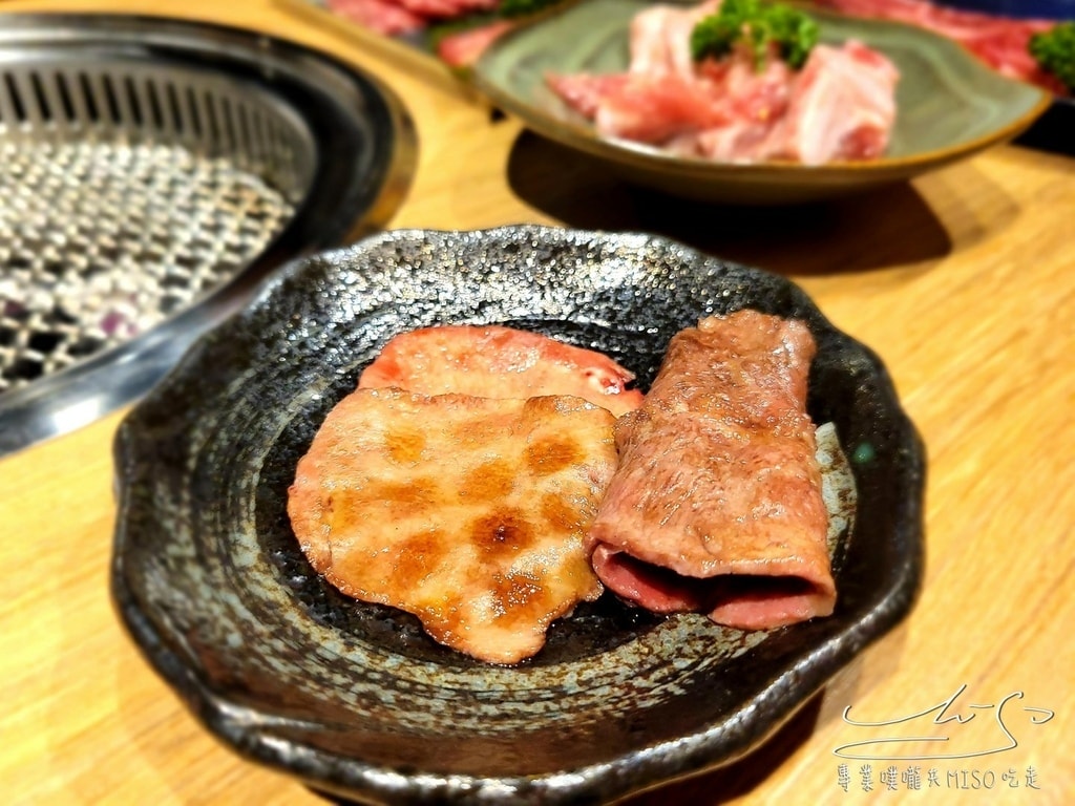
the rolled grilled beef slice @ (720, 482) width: 4.0cm
